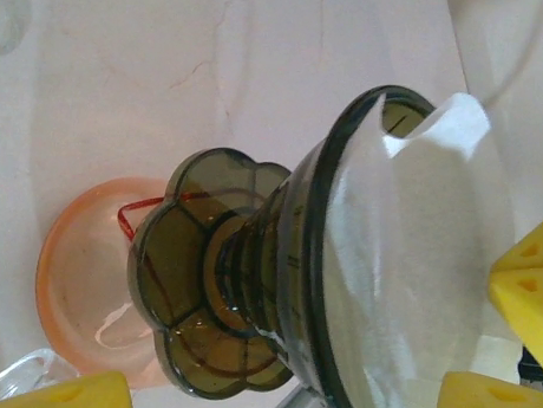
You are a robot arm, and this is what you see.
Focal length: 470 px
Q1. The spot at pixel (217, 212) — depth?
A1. 0.172 meters, roughly.

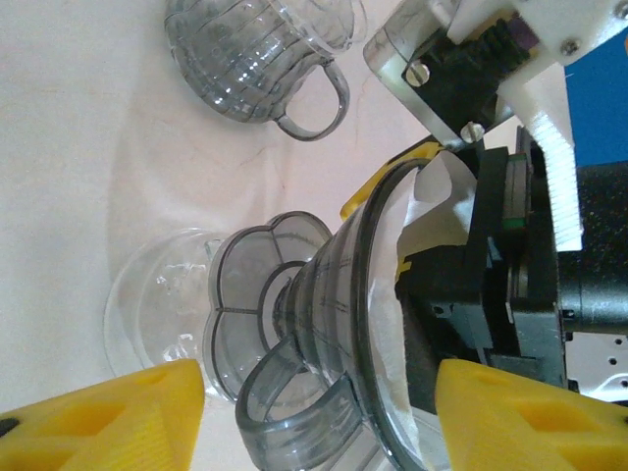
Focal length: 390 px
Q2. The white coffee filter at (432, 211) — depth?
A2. 0.124 meters, roughly.

